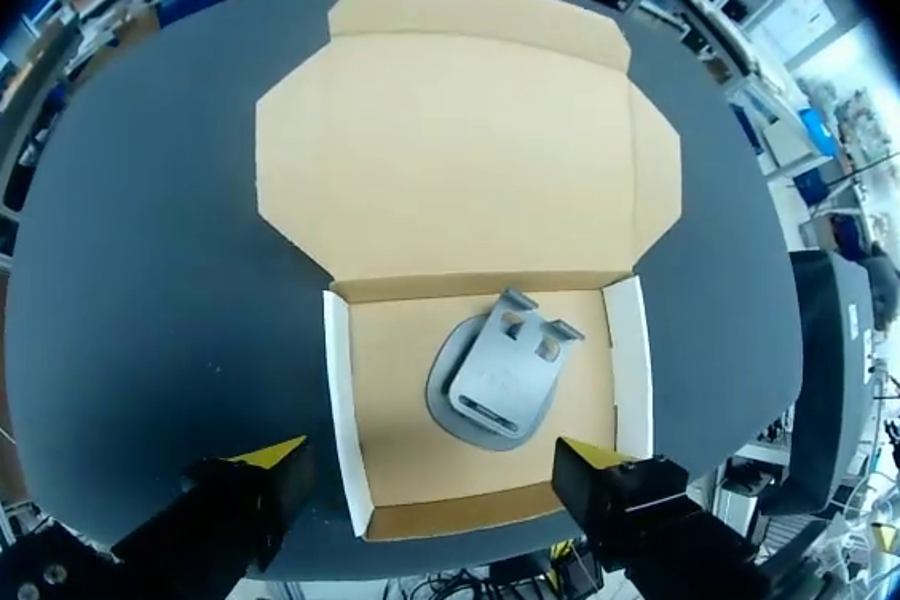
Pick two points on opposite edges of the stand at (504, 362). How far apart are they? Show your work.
True size: about 10.1 cm
Edges: (458, 439), (537, 308)
Size in pixels = sqrt((537 - 458)^2 + (439 - 308)^2) = 153 px
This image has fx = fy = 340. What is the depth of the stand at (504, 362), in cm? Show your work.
Depth = focal length * true size / size in pixels = 340 * 10.1 / 153 = 22.4 cm
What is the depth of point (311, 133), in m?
0.144
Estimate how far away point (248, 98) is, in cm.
22.3
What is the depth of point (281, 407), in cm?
20.4
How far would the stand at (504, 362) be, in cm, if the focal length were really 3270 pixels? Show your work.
Depth = focal length * true size / size in pixels = 3270 * 10.1 / 153 = 215.9 cm
